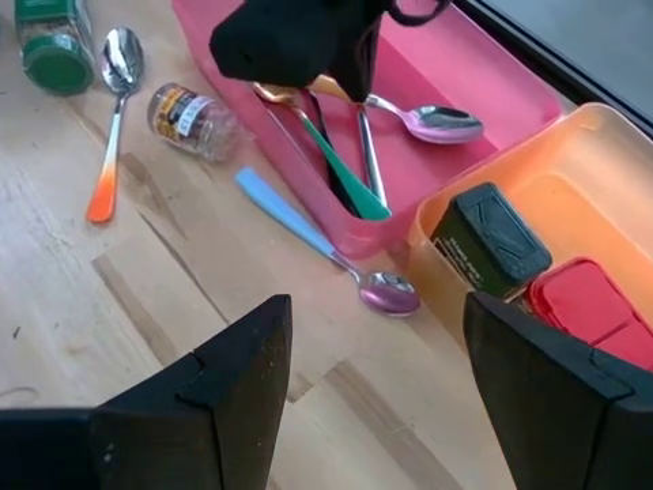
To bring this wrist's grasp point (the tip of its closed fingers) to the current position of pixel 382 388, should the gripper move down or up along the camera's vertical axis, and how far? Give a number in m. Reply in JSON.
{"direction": "down", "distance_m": 0.070}

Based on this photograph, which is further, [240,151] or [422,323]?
[240,151]

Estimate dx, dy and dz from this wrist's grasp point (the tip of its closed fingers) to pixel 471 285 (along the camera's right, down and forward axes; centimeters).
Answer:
(6.6, 0.5, 13.7)

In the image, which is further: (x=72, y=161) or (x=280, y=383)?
(x=72, y=161)

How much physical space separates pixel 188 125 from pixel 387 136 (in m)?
0.15

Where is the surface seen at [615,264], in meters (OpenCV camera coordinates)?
(0.218, 0.015, 0.322)

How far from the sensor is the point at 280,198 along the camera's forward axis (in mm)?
313

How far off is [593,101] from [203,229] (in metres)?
0.35

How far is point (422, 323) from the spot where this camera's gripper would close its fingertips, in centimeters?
19.0

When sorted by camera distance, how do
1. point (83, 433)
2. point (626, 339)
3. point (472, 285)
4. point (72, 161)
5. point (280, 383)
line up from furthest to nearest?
1. point (72, 161)
2. point (472, 285)
3. point (626, 339)
4. point (280, 383)
5. point (83, 433)

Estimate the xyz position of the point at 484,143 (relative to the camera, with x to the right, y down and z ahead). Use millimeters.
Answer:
(133, -85, 363)

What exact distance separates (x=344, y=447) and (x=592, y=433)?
21.0 cm

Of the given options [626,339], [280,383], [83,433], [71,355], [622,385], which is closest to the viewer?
[83,433]

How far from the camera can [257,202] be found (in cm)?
31.4

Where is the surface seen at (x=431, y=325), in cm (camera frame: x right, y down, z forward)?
(7.0, 5.3, 28.9)

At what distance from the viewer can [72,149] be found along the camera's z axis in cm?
33.4

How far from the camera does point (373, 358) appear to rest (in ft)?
0.91

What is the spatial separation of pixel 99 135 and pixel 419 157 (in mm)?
247

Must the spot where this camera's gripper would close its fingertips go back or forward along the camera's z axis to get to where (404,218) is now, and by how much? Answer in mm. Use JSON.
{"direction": "forward", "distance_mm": 154}

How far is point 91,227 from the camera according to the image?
30.6cm

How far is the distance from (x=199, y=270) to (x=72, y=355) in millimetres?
87

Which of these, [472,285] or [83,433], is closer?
[83,433]

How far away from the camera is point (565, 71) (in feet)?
1.29

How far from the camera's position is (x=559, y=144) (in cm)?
33.0

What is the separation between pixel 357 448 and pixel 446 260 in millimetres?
119

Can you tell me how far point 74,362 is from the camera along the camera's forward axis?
26.5 centimetres

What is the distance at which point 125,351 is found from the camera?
0.886 feet
